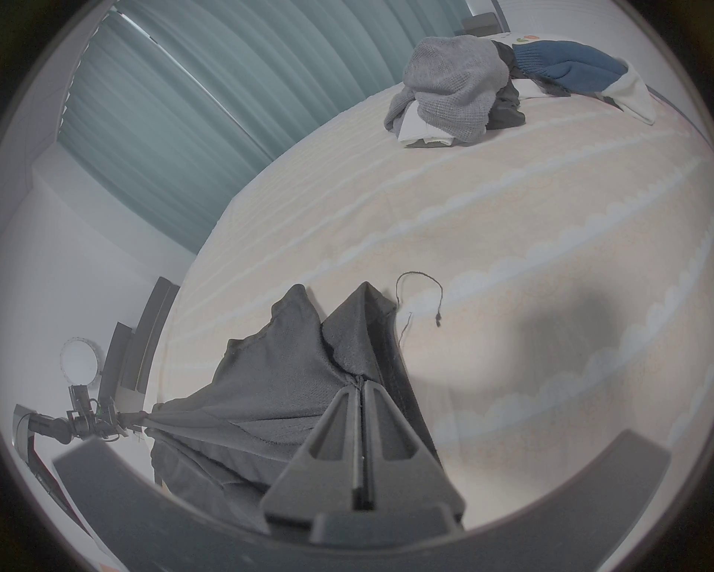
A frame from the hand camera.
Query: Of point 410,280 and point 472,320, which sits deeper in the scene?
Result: Point 410,280
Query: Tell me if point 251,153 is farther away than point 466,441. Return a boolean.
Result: True
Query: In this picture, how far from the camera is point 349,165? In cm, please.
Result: 30.2 cm
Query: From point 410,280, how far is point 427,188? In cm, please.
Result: 10.6 cm
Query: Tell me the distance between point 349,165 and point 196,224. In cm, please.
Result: 226.5 cm
